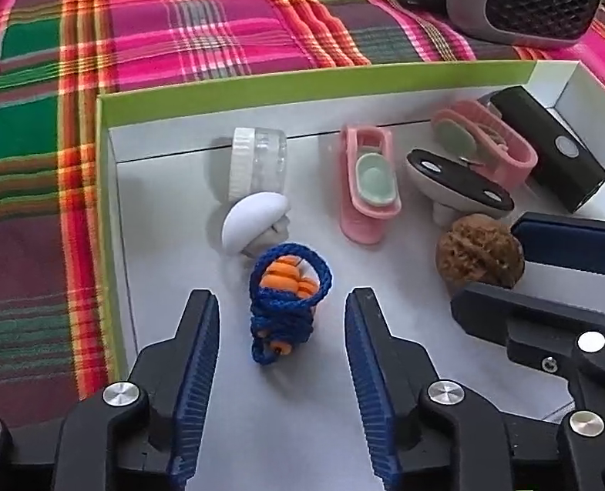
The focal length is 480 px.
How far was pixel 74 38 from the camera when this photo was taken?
0.219 metres

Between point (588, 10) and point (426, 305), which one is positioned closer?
point (426, 305)

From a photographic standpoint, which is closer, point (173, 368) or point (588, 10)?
point (173, 368)

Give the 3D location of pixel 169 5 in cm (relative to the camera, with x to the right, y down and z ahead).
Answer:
(-7.8, -14.0, 24.5)

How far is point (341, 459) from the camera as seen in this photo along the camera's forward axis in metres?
0.131

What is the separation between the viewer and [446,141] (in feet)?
0.660

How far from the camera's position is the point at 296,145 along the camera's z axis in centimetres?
19.3

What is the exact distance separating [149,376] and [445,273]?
10.6 cm

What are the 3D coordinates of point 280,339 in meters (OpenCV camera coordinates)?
(-0.006, 0.027, 0.136)

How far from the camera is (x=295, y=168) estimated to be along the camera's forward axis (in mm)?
187

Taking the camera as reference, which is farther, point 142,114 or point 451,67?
point 451,67

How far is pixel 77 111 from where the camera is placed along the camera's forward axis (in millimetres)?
190

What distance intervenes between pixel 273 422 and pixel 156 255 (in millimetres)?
68

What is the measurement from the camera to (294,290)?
137 millimetres

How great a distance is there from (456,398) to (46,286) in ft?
0.435

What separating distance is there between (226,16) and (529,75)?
6.68 inches

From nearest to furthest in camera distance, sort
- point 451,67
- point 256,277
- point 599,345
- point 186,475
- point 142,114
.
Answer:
point 186,475 → point 599,345 → point 256,277 → point 142,114 → point 451,67

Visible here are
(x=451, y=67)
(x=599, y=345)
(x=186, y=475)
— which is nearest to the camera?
(x=186, y=475)

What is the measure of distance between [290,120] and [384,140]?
3.9 cm

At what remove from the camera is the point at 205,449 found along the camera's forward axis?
127 millimetres

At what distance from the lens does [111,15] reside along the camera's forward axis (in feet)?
0.771

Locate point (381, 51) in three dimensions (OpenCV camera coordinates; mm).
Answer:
(45, -107, 246)

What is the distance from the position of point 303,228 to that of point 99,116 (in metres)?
0.082
